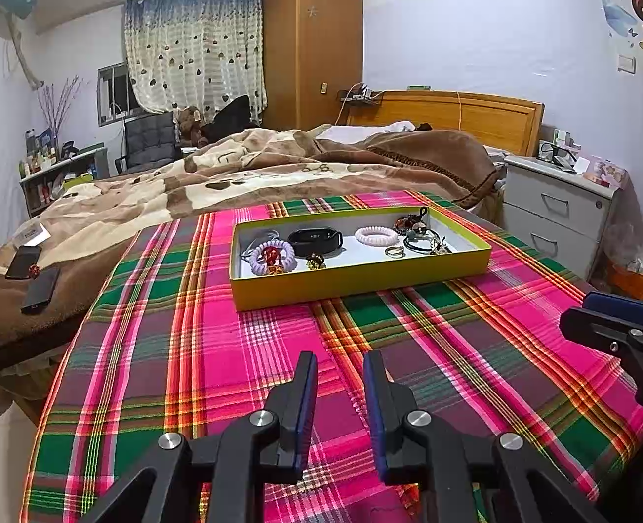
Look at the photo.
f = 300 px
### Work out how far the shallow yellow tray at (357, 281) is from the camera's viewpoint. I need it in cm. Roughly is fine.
That's 28cm.

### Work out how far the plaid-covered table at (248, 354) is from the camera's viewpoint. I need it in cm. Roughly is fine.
That's 22cm.

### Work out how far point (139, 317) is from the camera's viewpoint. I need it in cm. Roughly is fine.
That's 26cm.

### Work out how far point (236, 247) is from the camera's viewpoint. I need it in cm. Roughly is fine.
That's 35cm.

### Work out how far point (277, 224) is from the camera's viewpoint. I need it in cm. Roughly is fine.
That's 40cm.

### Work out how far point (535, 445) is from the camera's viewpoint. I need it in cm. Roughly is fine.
That's 13cm.

